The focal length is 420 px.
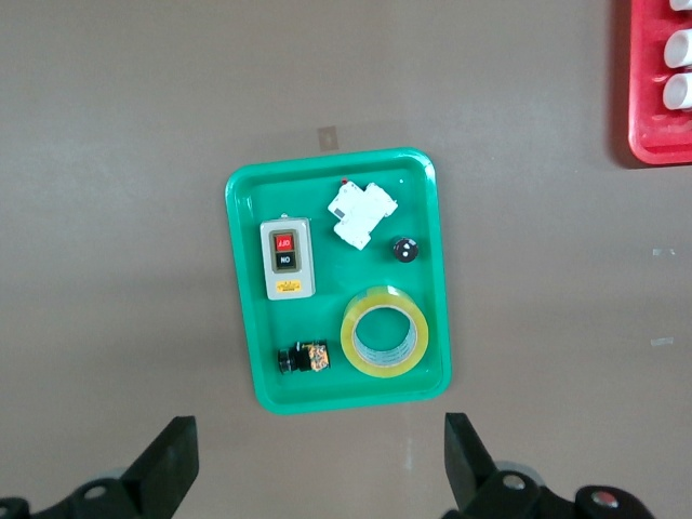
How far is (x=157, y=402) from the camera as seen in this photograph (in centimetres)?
59.3

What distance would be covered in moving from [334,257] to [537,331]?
11.83 inches

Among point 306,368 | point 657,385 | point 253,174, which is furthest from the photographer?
point 657,385

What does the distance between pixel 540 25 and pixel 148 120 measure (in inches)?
20.16

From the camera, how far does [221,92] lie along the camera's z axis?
0.532 m

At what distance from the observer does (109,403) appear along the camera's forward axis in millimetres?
593

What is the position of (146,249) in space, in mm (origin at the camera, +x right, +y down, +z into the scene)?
(-273, -20, 561)

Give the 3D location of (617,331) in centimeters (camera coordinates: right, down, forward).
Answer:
(37.5, 9.4, 58.1)

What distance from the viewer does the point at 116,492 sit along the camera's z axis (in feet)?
0.340

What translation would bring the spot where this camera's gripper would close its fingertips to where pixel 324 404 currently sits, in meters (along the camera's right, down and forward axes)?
(-0.023, 0.129, 0.405)

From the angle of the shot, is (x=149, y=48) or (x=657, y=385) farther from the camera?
(x=657, y=385)

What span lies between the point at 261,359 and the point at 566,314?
0.421 m

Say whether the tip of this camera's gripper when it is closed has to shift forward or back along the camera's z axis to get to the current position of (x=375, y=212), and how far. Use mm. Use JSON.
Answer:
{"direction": "forward", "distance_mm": 354}

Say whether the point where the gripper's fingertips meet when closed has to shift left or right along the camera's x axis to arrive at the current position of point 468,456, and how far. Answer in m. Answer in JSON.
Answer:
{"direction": "right", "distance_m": 0.044}

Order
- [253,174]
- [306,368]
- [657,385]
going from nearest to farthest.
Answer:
[253,174]
[306,368]
[657,385]

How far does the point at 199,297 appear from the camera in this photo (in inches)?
22.47

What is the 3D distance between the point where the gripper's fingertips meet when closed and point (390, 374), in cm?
38.7

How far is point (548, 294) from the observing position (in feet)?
1.880

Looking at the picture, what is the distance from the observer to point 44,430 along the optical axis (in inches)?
23.59

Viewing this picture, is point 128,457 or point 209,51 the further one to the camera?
point 128,457

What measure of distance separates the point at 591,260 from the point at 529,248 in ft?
0.291

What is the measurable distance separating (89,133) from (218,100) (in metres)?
0.175

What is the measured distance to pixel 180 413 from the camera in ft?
1.955

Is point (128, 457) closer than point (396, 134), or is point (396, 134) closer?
point (396, 134)

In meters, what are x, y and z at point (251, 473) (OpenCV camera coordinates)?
(-0.144, 0.306, 0.610)

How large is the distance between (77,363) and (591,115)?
774mm

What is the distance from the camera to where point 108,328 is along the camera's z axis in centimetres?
57.7
